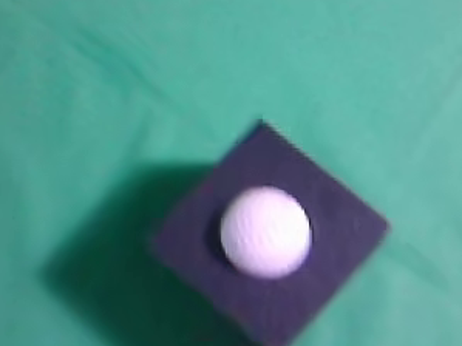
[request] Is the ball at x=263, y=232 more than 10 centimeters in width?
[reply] No.
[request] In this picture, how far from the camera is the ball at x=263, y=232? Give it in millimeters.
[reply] Along the camera's viewing axis, the ball at x=263, y=232 is 358 millimeters out.
